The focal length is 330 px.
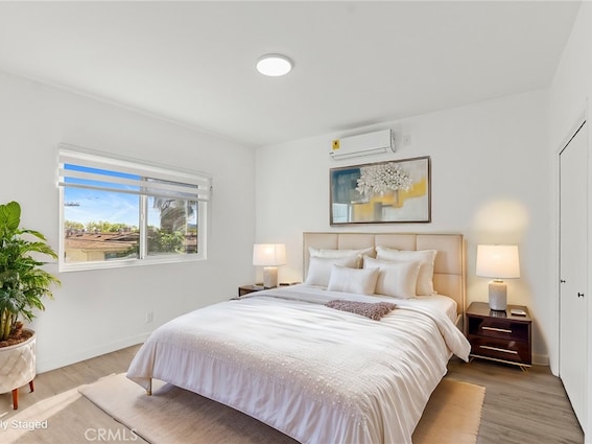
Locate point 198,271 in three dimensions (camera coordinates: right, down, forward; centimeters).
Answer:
(-126, 64, 424)

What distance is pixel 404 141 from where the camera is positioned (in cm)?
381

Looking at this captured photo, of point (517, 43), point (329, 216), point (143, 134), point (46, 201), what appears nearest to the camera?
point (517, 43)

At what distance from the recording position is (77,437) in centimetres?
194

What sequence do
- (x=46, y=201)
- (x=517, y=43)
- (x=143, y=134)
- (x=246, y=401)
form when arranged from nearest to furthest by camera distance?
(x=246, y=401)
(x=517, y=43)
(x=46, y=201)
(x=143, y=134)

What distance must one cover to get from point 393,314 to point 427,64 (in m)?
1.94

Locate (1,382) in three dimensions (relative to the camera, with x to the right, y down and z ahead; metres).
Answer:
(-2.01, 1.10, 2.19)

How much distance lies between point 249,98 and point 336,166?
1.55m

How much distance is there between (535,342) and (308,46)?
128 inches

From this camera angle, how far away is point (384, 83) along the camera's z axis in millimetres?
2908

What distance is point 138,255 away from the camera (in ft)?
12.2

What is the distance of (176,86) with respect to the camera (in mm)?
2914

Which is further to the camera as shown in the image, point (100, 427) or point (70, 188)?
point (70, 188)

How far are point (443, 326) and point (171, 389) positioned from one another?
210 centimetres

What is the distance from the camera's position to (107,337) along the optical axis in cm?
327

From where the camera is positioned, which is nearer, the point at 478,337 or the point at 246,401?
the point at 246,401

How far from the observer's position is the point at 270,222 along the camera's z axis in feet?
16.1

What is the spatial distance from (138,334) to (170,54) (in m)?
2.84

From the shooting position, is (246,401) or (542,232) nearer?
(246,401)

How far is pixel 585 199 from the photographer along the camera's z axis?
1977 mm

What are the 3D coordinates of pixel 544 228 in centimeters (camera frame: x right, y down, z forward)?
(227, 6, 309)

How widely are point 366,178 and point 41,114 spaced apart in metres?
3.35

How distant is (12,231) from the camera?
238 cm
